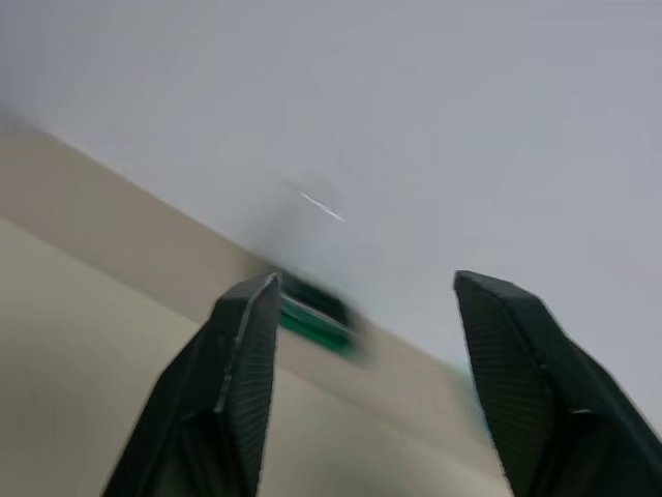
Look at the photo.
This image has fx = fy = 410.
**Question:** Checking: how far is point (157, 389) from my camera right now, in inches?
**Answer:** approx. 2.5 inches

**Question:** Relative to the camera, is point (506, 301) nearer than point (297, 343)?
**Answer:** yes

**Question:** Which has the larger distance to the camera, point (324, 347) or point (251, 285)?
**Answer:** point (324, 347)

